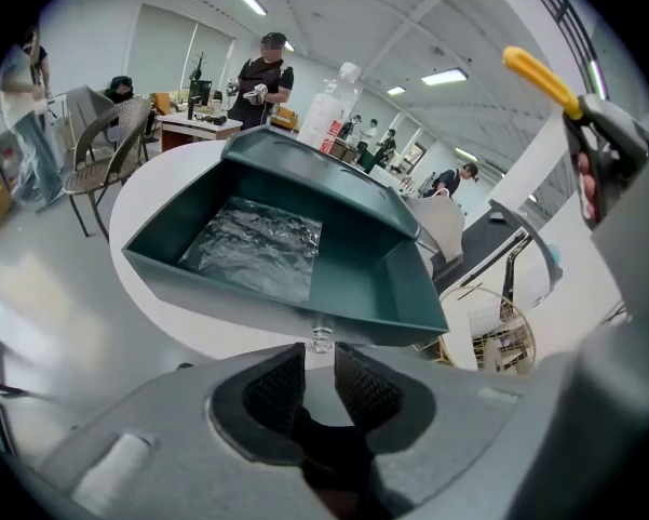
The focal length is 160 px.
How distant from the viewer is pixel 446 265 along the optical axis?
0.814m

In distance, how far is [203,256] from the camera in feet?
0.392

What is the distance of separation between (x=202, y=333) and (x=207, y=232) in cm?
9.0

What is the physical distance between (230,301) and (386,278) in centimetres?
18.6

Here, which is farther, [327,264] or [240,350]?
[327,264]

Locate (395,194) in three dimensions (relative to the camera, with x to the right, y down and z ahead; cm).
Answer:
(12.4, -11.5, 26.0)

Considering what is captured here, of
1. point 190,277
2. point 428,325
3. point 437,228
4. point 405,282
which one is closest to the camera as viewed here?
point 190,277

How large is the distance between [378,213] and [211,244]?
0.585 ft

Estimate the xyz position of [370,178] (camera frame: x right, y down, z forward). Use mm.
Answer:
(83, -146, 270)

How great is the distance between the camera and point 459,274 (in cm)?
90.5

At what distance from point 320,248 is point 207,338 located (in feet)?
0.470

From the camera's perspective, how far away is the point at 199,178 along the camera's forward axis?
0.097 metres

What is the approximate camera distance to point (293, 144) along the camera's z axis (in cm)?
21.9

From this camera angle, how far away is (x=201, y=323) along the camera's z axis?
0.094 metres

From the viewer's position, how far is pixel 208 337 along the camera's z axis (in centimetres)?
9.2

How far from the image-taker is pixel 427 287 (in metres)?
0.160

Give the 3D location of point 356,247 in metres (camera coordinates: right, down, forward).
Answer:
(0.045, -0.018, 0.222)

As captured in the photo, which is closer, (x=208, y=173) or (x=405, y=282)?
(x=208, y=173)

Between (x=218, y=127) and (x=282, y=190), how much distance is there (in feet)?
4.519

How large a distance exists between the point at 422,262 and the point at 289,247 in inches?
6.06

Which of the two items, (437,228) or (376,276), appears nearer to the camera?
(376,276)

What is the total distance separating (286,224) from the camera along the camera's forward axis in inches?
6.95

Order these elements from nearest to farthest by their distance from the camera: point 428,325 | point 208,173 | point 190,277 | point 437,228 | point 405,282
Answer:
point 190,277 < point 208,173 < point 428,325 < point 405,282 < point 437,228
